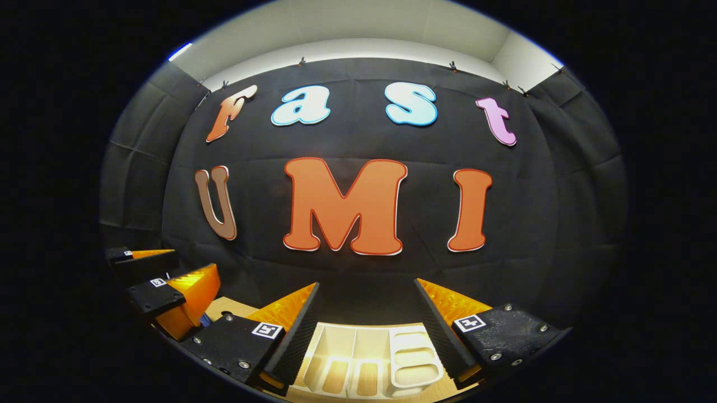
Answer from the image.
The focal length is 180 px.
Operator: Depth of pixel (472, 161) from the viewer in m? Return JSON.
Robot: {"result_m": 0.432}
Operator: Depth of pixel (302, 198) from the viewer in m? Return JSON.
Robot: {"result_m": 0.463}
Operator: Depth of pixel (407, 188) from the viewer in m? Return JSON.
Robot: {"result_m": 0.445}
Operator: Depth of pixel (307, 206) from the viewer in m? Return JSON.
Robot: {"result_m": 0.464}
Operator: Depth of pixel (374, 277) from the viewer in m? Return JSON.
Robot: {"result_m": 0.477}
